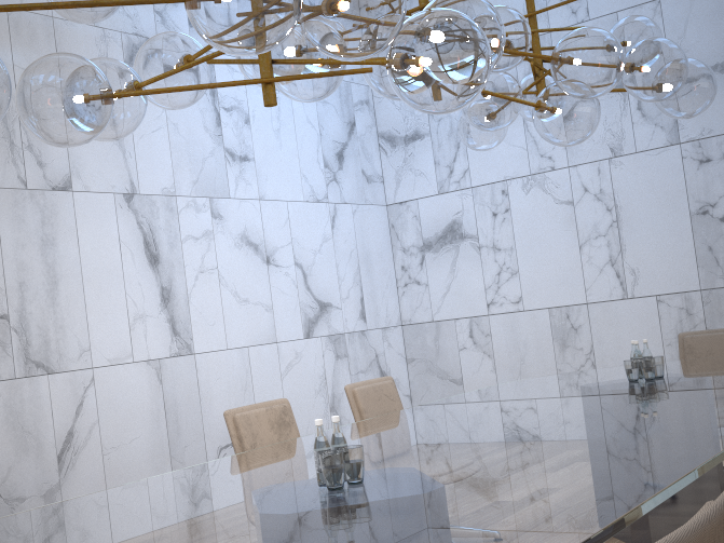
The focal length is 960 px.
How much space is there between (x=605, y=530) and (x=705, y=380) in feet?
10.0

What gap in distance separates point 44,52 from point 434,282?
14.8 feet

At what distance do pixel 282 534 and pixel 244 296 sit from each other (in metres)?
5.66

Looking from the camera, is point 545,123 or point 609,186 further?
point 609,186

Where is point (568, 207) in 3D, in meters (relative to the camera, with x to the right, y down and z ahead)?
(1.87, -0.58, 8.81)

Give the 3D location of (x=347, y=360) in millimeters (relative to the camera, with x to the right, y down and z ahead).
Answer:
(-134, 837, 9038)

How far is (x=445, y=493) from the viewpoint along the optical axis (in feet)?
8.78

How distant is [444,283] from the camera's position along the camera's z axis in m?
9.57

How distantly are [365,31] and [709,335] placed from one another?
16.2 feet

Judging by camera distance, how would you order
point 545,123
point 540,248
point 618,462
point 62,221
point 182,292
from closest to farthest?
1. point 618,462
2. point 545,123
3. point 62,221
4. point 182,292
5. point 540,248

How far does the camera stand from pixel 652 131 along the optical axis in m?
8.36

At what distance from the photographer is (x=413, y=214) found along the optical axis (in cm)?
975

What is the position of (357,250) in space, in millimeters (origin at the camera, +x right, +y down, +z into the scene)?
(-45, -201, 9404)

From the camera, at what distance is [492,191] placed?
9.24 m

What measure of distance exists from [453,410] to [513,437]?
4.06 feet

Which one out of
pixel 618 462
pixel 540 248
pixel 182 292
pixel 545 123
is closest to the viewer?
pixel 618 462

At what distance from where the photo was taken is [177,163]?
7.54 meters

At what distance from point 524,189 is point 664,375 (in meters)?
3.87

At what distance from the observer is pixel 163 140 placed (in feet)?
24.4

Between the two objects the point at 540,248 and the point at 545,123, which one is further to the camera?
the point at 540,248

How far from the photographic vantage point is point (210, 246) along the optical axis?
772cm

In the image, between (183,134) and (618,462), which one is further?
(183,134)

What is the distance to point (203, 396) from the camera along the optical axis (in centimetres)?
743
